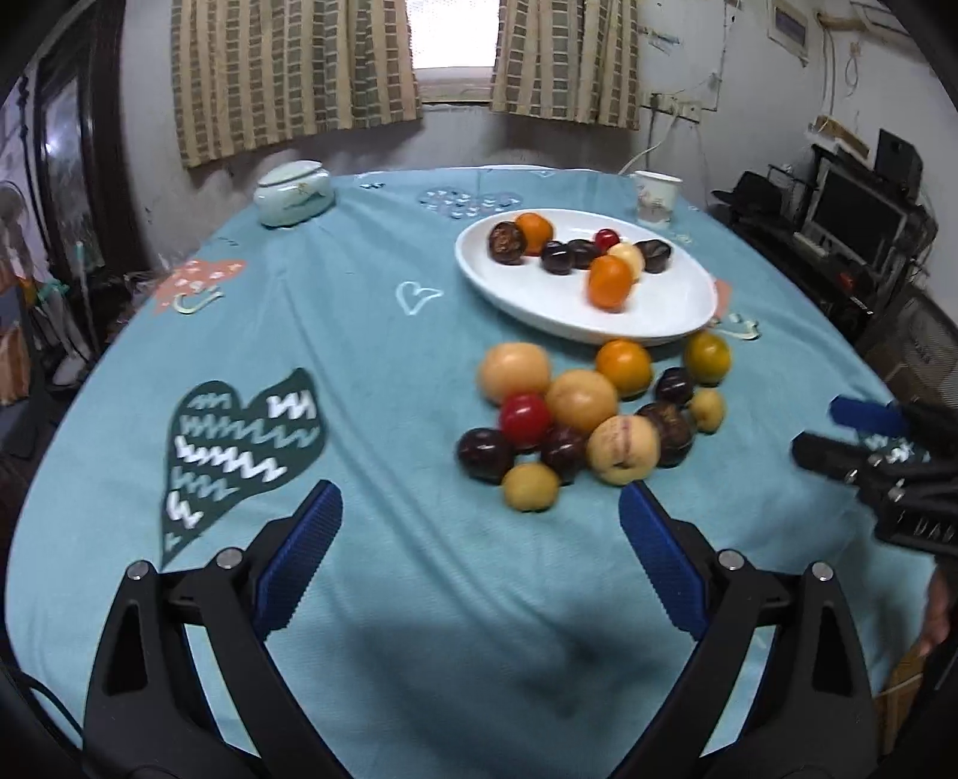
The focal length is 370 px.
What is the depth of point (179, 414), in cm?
21.8
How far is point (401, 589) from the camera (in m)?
0.150
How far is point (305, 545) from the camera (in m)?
0.083
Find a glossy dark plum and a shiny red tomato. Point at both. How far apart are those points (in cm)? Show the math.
Glossy dark plum: pixel (487, 455), depth ~ 18.6 cm
Shiny red tomato: pixel (524, 417), depth ~ 20.1 cm
Gap in the image plane ~ 2.7 cm
Depth gap = 20.1 - 18.6 = 1.5 cm
Straight-line distance = sqrt(gap in the image plane**2 + depth gap**2) = sqrt(2.7**2 + 1.5**2) = 3.1 cm
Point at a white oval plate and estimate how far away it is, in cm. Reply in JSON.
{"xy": [673, 304], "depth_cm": 32.0}
